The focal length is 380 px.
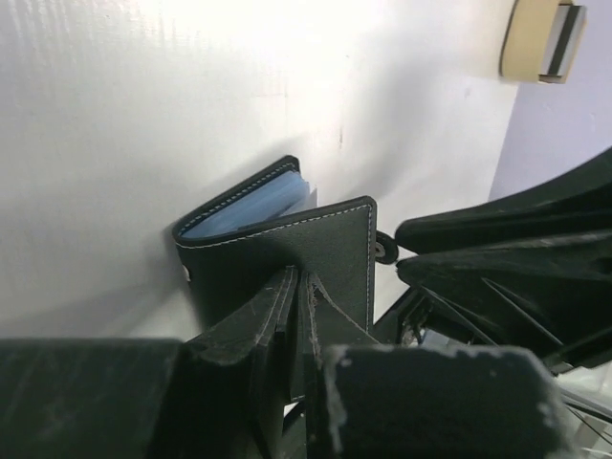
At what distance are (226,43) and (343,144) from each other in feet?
0.328

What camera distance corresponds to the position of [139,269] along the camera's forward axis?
0.132 metres

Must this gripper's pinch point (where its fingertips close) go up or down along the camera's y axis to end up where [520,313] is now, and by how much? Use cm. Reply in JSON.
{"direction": "down", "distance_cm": 2.2}

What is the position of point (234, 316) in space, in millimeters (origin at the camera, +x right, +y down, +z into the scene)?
(-19, 21, 94)

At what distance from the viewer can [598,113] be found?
563 millimetres

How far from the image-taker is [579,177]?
0.183 metres

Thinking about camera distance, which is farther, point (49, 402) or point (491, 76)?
point (491, 76)

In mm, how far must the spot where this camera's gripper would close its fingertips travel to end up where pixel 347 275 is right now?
29

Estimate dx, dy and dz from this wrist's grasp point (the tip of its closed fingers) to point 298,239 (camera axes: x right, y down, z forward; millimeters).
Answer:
(0, -14, -1)

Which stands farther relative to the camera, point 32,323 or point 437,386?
point 32,323

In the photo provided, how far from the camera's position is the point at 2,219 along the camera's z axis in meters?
0.095

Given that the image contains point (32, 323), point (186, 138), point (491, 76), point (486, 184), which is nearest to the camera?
point (32, 323)

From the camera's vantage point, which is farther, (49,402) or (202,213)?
(202,213)

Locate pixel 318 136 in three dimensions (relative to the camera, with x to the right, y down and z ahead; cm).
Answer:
(0.5, -5.0, 19.4)

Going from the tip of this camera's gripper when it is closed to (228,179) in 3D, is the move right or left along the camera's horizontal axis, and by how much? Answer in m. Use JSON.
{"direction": "left", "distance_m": 0.029}

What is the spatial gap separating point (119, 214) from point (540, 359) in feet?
0.636

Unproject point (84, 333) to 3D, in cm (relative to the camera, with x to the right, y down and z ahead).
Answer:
(-7.4, 3.3, 12.2)

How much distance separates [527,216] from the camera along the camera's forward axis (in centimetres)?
18.5

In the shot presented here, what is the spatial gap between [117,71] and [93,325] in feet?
0.266

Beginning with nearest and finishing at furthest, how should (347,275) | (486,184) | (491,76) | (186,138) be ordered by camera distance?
1. (186,138)
2. (347,275)
3. (491,76)
4. (486,184)

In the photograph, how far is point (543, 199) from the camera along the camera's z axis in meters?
0.184

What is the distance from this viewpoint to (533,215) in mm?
184

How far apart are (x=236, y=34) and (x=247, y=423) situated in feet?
0.417

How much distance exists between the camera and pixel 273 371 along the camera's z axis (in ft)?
0.276

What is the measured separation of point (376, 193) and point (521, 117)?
0.495 meters

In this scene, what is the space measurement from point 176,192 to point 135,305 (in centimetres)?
4.4

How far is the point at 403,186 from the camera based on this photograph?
311mm
